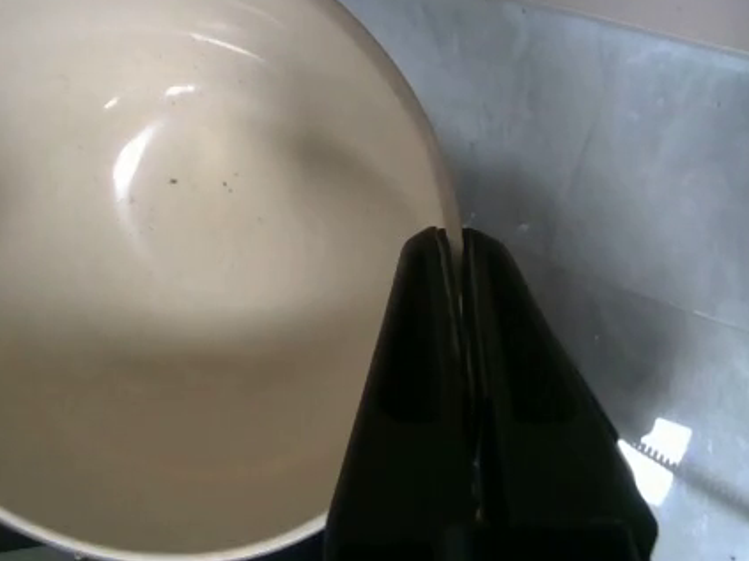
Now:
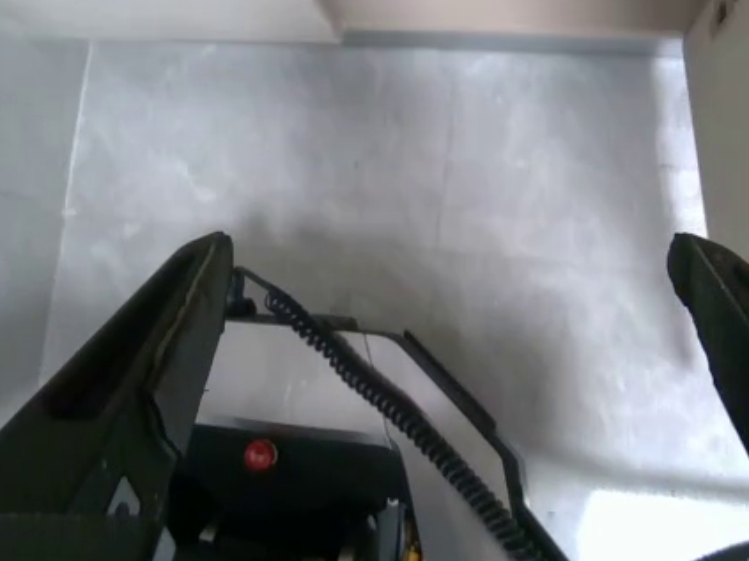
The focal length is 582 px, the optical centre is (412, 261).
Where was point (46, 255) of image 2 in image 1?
hidden
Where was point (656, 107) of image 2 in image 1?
out of view
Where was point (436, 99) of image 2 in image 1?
[583, 85]
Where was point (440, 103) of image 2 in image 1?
[587, 91]
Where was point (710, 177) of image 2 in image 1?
out of view
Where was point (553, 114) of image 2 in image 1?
[722, 134]
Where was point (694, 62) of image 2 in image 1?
out of view
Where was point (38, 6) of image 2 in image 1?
out of view
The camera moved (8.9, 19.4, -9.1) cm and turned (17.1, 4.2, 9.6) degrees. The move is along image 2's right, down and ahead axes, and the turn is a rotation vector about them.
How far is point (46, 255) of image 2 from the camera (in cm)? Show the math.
Same point in image 1: hidden, so can't triangulate
Depth ≈ 83.6 cm
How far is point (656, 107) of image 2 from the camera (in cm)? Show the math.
Same point in image 1: out of view, so can't triangulate
Depth ≈ 71.7 cm
